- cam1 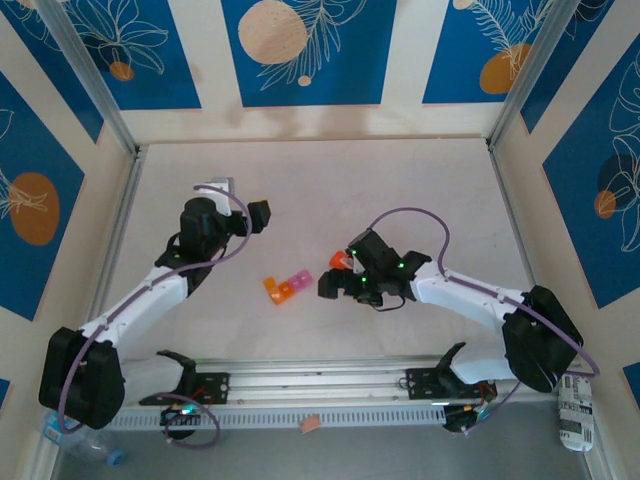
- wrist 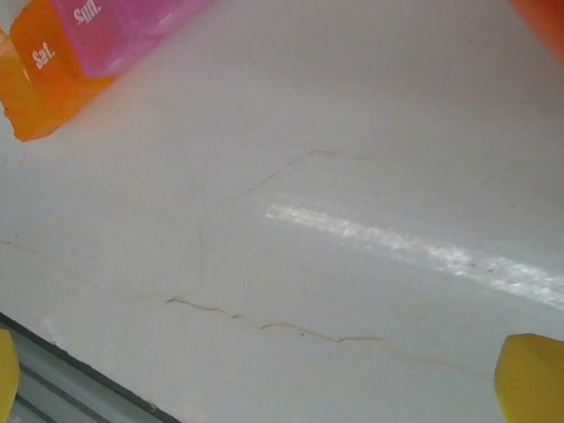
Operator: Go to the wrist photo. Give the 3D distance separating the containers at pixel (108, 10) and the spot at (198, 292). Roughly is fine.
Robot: I get 4 inches.
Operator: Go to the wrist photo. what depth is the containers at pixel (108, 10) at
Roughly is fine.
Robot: I'd estimate 6 inches.
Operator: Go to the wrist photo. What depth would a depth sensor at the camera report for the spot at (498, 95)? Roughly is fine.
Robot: Approximately 5 inches.
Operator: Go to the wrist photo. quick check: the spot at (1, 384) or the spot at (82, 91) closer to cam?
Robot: Going with the spot at (1, 384).
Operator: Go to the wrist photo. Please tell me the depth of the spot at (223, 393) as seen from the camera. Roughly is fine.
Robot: I'd estimate 8 inches.
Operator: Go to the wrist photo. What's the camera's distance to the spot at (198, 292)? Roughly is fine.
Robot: I'd estimate 8 inches.
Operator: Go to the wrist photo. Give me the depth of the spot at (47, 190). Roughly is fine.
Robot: That's 9 inches.
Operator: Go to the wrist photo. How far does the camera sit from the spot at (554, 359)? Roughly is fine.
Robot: It's about 3 inches away.
